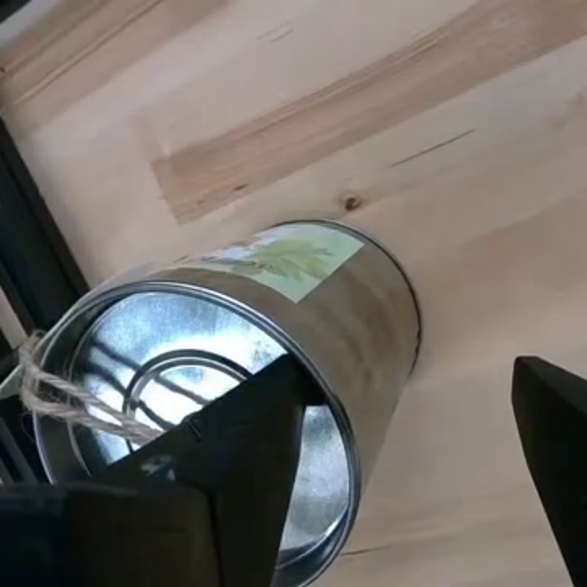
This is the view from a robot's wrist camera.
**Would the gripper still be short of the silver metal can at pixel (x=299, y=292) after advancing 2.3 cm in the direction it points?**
No.

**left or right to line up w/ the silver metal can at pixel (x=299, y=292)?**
Left.

